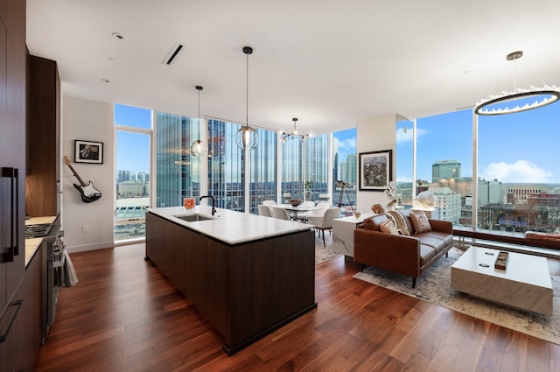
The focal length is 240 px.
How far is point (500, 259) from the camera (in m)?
2.94
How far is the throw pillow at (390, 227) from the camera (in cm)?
343.4
